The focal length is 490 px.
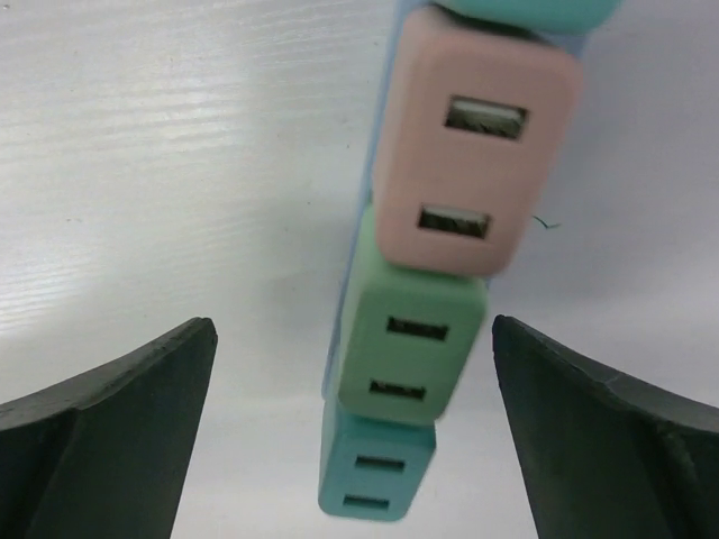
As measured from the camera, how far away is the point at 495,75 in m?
0.071

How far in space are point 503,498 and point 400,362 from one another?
19.1 centimetres

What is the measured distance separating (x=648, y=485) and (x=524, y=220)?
0.145 ft

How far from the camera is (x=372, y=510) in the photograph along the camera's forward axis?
131 millimetres

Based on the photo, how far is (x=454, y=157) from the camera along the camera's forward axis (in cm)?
7.8

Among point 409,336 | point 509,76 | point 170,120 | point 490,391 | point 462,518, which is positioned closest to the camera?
point 509,76

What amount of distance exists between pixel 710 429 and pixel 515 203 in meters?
0.042

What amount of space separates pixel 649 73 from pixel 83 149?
0.174 meters

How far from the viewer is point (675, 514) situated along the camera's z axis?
0.065m

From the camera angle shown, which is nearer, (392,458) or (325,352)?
(392,458)

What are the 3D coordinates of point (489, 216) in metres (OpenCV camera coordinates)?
(0.022, -0.009, 0.083)

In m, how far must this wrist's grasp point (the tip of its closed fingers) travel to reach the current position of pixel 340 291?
0.033

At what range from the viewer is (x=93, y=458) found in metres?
0.082

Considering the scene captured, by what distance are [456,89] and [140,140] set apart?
0.387 feet

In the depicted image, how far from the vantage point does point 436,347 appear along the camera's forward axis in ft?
0.329

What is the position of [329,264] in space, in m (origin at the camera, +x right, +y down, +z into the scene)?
(-0.011, -0.002, 0.177)

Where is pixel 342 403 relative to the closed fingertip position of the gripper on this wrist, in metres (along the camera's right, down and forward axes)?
(-0.002, 0.015, -0.033)

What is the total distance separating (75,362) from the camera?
20.9cm

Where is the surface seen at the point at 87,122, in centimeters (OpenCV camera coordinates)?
(-8.6, -4.6, 15.2)

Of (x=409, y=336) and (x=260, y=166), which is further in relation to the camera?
(x=260, y=166)

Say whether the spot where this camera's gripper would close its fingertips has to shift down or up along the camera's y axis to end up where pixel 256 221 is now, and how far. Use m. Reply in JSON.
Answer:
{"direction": "up", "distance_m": 0.034}

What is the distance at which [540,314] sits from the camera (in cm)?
18.6

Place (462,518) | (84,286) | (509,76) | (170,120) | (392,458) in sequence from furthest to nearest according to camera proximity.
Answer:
1. (462,518)
2. (84,286)
3. (170,120)
4. (392,458)
5. (509,76)

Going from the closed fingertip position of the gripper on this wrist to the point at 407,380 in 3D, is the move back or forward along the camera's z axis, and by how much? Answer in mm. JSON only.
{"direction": "back", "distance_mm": 44}

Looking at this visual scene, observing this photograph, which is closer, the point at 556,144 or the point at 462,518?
the point at 556,144

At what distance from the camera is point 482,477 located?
0.795ft

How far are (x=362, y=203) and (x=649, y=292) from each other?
0.365ft
